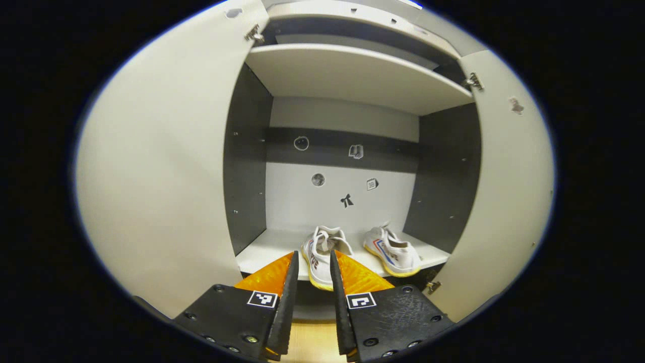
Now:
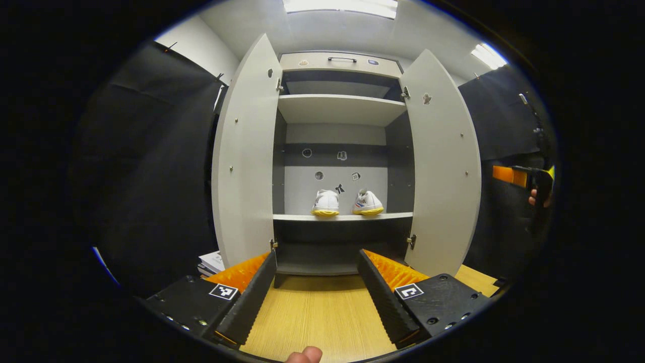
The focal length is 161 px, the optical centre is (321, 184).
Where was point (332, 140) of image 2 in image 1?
[344, 127]
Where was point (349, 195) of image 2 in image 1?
[359, 209]
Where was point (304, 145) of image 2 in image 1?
[297, 131]
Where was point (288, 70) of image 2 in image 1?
[279, 18]
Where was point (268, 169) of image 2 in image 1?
[217, 198]
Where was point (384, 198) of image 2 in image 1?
[403, 216]
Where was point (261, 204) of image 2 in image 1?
[213, 272]
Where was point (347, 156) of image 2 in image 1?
[363, 152]
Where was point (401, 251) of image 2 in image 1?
hidden
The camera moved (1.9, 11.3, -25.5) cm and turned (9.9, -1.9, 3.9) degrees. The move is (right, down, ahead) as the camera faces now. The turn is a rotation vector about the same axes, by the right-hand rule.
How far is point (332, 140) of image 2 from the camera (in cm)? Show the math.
Same point in image 1: (344, 127)
Lens distortion: too large to triangulate
Estimated depth ≈ 71.5 cm
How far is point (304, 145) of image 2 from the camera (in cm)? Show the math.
Same point in image 1: (297, 131)
Lens distortion: too large to triangulate
Estimated depth ≈ 71.3 cm
